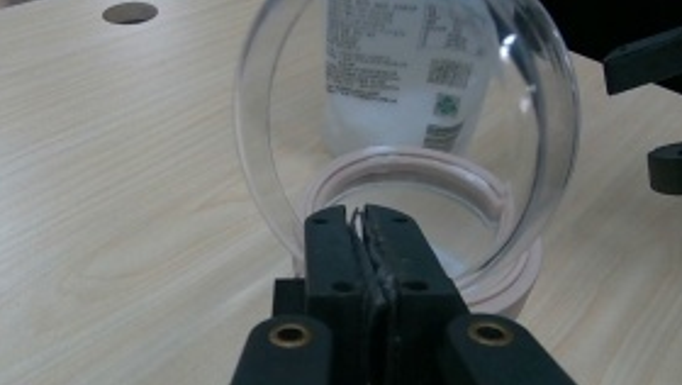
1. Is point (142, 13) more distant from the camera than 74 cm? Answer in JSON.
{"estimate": false}
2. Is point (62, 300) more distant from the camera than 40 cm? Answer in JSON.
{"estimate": false}
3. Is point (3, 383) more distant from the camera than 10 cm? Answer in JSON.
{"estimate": true}
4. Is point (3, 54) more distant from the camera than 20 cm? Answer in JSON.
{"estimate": true}
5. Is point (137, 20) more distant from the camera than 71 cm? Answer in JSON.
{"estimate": false}
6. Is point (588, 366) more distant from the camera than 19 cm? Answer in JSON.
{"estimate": true}
